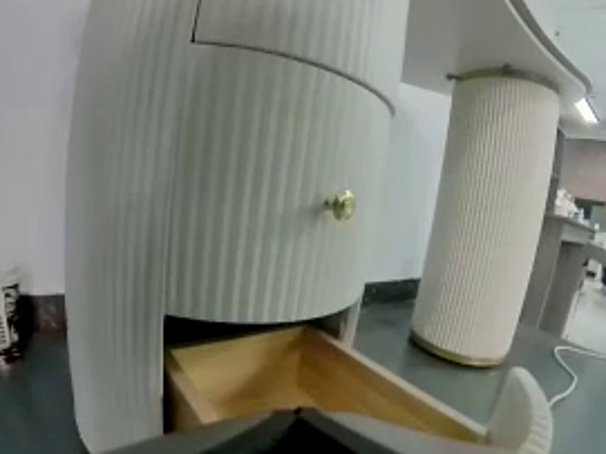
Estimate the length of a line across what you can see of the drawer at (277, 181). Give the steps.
Physical size ≈ 21.5 cm
Opposite edges: (260, 320), (292, 60)
Apparent size = √((292 - 260)² + (320 - 60)²) = 262 px
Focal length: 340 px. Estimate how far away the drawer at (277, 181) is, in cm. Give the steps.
Depth = focal length × physical size / apparent size = 340 × 21.5 / 262 = 27.9 cm
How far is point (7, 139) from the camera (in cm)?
51.3
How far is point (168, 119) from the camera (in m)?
0.241
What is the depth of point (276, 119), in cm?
25.1
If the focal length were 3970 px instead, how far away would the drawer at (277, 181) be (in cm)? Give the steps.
Depth = focal length × physical size / apparent size = 3970 × 21.5 / 262 = 325.8 cm
